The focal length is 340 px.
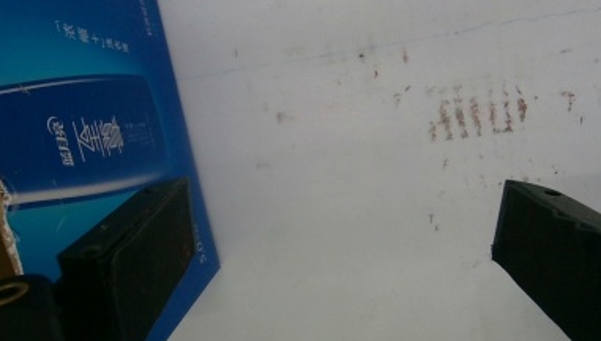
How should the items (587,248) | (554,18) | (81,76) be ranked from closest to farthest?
(587,248), (81,76), (554,18)

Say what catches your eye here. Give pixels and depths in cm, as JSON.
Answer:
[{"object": "box", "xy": [74, 128], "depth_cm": 15.6}]

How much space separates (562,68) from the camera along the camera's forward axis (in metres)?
0.240

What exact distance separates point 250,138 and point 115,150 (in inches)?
4.24

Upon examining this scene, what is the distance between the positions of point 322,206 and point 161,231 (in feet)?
0.671

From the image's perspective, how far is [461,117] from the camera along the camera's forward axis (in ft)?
0.831

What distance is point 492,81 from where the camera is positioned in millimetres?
246

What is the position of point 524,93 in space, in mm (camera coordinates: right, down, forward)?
(165, -56, 246)

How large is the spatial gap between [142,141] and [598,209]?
1.093ft

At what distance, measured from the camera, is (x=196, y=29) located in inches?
10.19

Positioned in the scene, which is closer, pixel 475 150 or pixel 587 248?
pixel 587 248

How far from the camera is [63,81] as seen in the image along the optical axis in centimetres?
15.3

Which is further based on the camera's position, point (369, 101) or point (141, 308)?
point (369, 101)

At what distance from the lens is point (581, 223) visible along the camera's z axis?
0.213 feet

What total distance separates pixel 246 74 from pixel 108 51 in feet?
0.324

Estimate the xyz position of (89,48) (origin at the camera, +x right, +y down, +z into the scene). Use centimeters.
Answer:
(-10.6, -6.1, 17.3)

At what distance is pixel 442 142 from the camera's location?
10.17 inches

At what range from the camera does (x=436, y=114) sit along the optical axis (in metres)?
0.255
